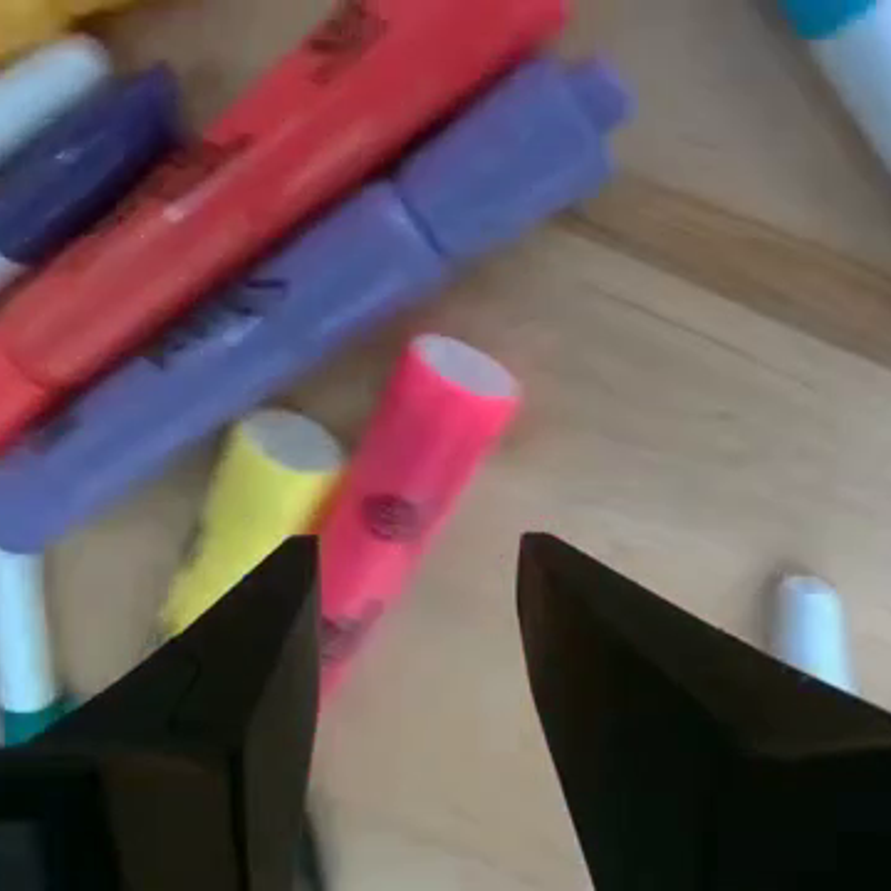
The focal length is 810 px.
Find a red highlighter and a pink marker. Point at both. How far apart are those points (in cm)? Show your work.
Red highlighter: at (397, 60), depth: about 9.5 cm
Pink marker: at (451, 397), depth: about 11.3 cm
Gap across the image: about 4.0 cm
Depth gap = 11.3 - 9.5 = 1.8 cm
Total distance = sqrt(gap across the image^2 + depth gap^2) = sqrt(4.0^2 + 1.8^2) = 4.4 cm
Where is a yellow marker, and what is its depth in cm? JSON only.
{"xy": [280, 461], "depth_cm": 12.3}
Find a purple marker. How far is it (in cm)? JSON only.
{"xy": [518, 159], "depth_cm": 9.8}
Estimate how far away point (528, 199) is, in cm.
10.0
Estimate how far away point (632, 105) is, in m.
0.105
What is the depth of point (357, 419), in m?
0.134
